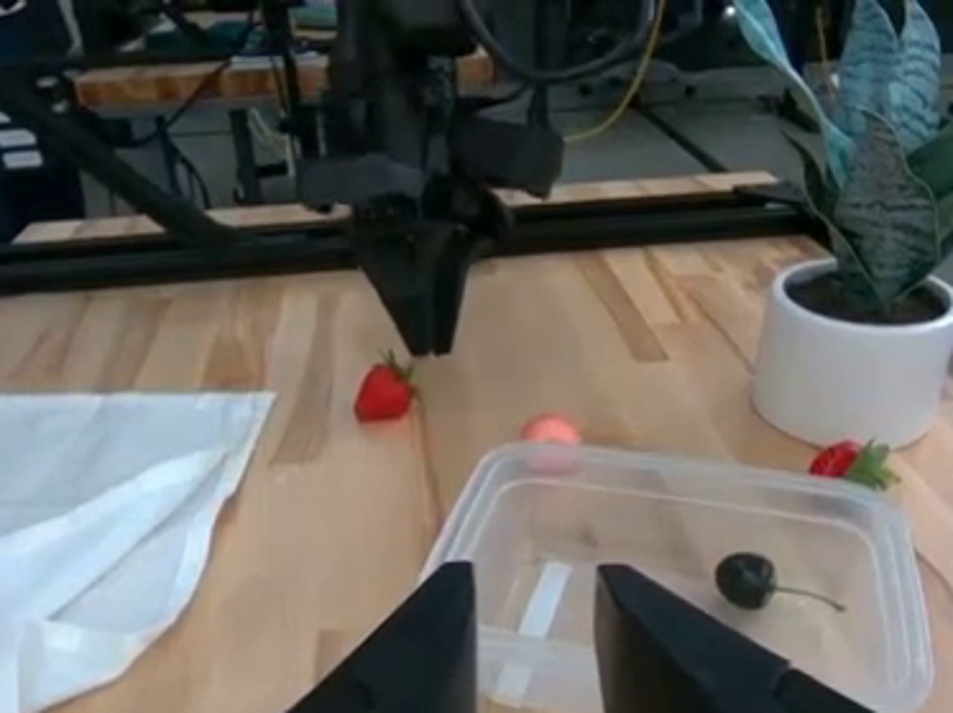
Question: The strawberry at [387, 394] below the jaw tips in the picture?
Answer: no

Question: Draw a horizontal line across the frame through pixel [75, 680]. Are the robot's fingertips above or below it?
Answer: above

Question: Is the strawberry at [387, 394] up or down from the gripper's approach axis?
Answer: down

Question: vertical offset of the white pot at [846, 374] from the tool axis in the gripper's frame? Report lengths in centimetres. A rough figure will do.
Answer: 6 cm down

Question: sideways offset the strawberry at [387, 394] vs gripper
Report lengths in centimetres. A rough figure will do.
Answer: 6 cm to the left

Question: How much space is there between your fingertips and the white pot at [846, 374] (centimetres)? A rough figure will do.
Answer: 38 cm

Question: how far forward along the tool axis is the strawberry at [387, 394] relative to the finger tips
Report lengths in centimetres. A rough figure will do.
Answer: 38 cm

